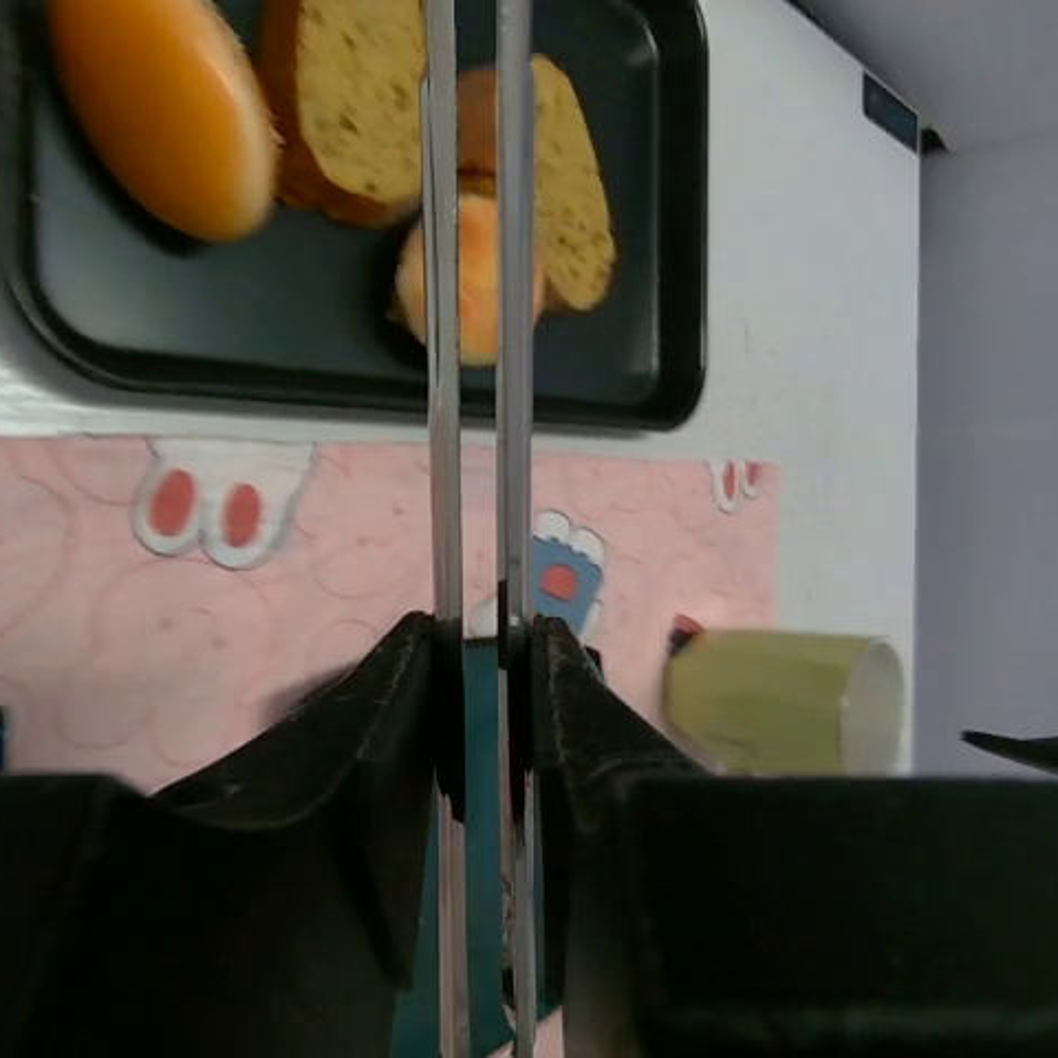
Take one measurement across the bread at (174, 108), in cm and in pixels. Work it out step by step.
True span ≈ 5.5 cm
Opposite edges: (86, 138), (257, 81)
Span in the image = sqrt((257 - 86)^2 + (138 - 81)^2) = 180 px
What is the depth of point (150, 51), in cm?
23.8
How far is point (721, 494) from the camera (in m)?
0.528
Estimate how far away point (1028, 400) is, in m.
0.733
